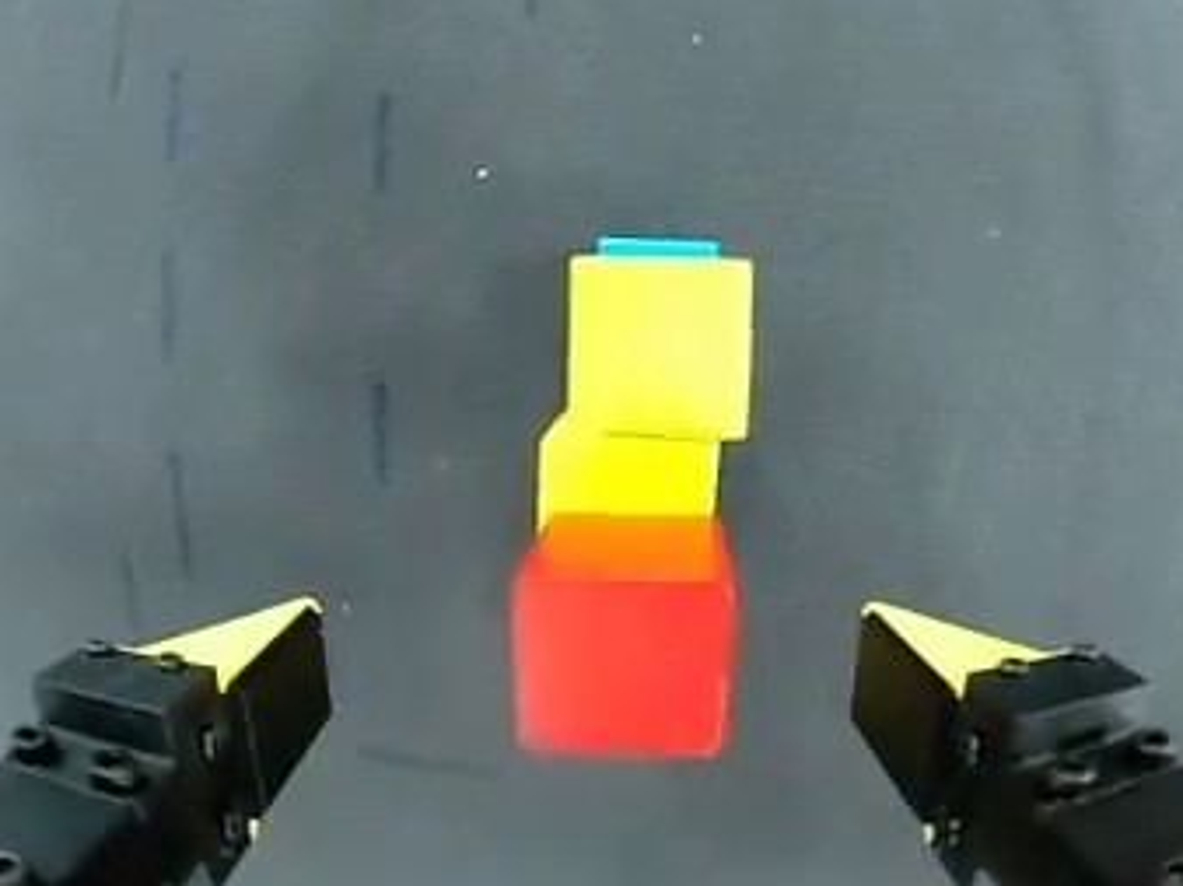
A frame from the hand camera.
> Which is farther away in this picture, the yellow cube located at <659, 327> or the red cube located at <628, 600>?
the yellow cube
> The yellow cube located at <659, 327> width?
about 3.1 cm
